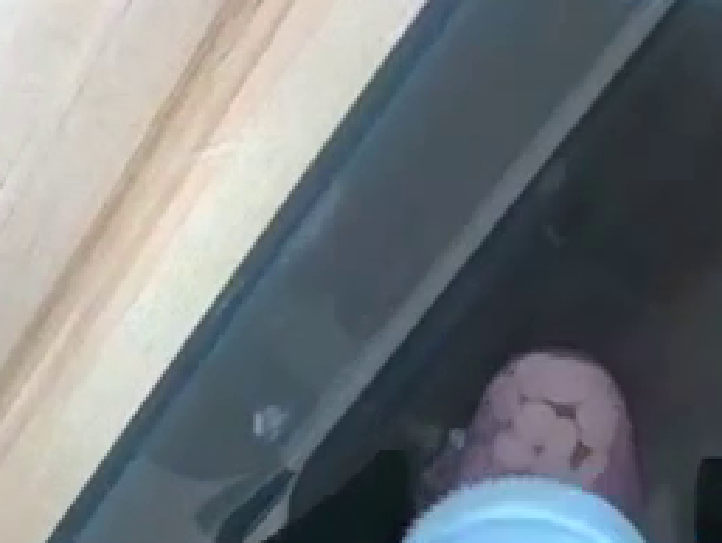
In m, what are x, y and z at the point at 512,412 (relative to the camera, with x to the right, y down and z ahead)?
(0.021, 0.019, 0.121)

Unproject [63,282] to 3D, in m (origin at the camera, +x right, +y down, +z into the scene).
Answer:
(-0.049, 0.002, 0.161)

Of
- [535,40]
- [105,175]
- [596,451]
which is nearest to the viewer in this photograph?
[596,451]

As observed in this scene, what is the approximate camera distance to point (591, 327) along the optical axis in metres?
0.14

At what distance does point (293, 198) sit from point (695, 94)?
0.06 metres

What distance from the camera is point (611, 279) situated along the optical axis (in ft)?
0.45

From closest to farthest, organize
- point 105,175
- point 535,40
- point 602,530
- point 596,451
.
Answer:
point 602,530
point 596,451
point 535,40
point 105,175

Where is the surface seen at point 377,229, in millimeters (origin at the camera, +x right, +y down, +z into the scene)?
(3, -6, 145)

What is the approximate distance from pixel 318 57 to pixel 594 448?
0.237 feet

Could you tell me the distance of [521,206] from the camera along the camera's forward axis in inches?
5.44

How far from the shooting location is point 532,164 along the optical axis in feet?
0.45

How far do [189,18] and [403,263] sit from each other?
1.94 inches

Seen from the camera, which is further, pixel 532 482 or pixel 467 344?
pixel 467 344

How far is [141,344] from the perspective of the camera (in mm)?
159

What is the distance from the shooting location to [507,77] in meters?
0.14

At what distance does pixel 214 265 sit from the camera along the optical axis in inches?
6.03

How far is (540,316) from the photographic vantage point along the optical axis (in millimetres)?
140

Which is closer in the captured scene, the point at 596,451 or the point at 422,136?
the point at 596,451

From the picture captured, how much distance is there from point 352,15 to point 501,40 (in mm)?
23

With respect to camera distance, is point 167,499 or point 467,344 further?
point 167,499

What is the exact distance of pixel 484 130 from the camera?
0.452 ft

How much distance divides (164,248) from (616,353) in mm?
75

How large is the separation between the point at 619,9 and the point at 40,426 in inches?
4.73
